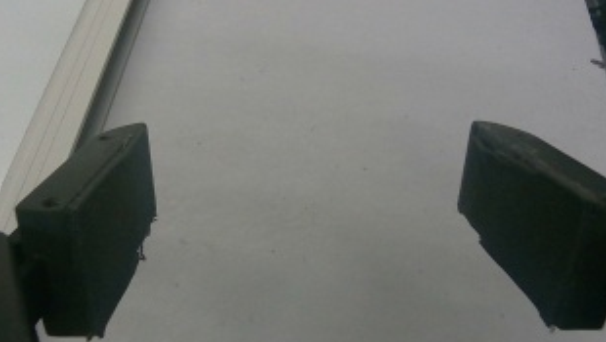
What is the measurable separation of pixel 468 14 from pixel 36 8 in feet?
0.581

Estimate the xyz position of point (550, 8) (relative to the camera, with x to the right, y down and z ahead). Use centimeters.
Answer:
(10.5, -6.9, 18.3)

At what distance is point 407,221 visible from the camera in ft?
0.445

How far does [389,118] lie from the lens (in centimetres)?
15.2

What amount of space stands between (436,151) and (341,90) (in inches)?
1.56

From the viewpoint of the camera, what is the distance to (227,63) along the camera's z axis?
0.157 m

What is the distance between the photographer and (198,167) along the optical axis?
13.7 cm

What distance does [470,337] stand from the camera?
12.3 cm

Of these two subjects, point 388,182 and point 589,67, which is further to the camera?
point 589,67

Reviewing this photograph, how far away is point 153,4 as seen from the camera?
6.57 inches

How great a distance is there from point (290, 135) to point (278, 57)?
0.113ft

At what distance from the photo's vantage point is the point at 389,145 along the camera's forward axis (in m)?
0.147

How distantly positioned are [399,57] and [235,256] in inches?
3.85

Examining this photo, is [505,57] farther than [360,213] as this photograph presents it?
Yes

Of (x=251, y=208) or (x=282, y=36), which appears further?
(x=282, y=36)

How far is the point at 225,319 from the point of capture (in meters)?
0.118

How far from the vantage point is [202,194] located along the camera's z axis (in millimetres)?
134

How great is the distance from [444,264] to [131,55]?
131 millimetres

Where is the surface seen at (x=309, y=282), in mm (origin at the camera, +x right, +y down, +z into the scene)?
(2, 32, 125)

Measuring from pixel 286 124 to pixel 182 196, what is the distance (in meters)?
0.043

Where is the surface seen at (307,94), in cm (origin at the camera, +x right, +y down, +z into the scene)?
(0.2, -2.8, 15.3)
